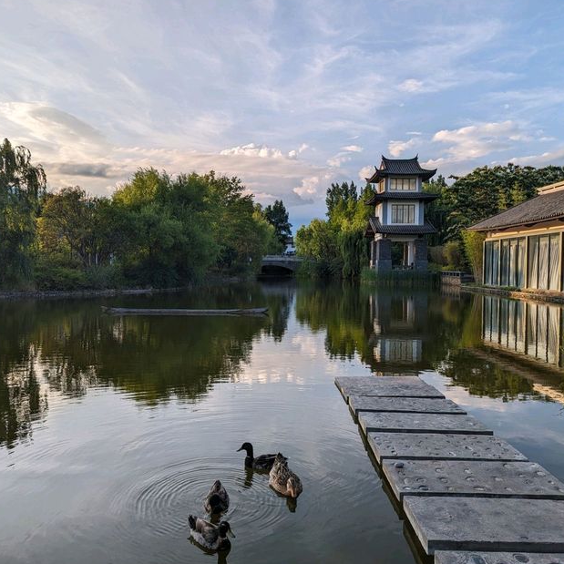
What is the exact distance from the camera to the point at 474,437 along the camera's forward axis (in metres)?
6.72

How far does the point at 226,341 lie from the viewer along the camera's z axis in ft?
50.0

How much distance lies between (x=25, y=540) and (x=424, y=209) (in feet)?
163

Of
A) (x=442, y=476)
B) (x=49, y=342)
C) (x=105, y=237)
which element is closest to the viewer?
(x=442, y=476)

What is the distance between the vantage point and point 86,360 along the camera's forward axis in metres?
12.5

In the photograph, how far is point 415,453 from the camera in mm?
6171

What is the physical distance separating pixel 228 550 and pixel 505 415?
529 centimetres

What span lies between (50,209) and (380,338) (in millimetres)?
26802

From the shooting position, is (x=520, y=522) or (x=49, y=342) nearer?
(x=520, y=522)

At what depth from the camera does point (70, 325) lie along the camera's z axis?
18.7 meters

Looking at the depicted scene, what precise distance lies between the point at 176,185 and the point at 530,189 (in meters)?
28.3

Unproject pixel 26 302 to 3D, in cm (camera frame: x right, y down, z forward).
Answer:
(-1288, 106, 2749)

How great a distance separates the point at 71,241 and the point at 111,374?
27594mm

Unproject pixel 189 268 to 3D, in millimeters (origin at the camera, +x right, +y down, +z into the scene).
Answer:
(-6922, -1017, 40556)

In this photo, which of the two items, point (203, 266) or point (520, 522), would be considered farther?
point (203, 266)

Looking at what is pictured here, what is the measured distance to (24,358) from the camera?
41.5 ft

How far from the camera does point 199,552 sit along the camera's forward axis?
174 inches

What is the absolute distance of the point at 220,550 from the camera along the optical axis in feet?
14.5

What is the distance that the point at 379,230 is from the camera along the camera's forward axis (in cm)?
4888

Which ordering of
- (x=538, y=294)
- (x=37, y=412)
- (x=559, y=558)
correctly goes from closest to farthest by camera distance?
1. (x=559, y=558)
2. (x=37, y=412)
3. (x=538, y=294)

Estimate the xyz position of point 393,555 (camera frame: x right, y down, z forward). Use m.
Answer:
(0.89, 2.20, 4.39)

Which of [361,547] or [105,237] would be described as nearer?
[361,547]

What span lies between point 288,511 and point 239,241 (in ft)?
172
